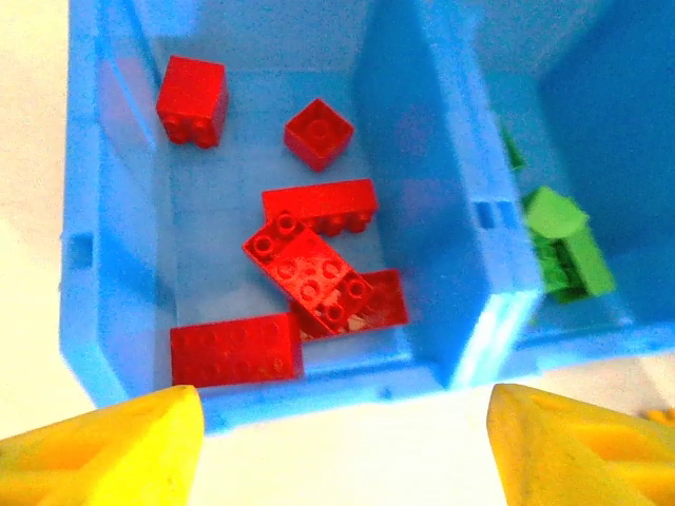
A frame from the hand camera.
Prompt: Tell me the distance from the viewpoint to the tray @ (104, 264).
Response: Approximately 13.6cm.

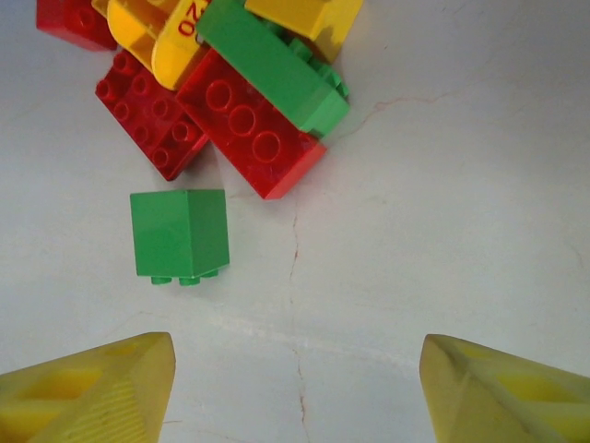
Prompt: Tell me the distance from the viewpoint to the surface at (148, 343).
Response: Approximately 8.2cm.

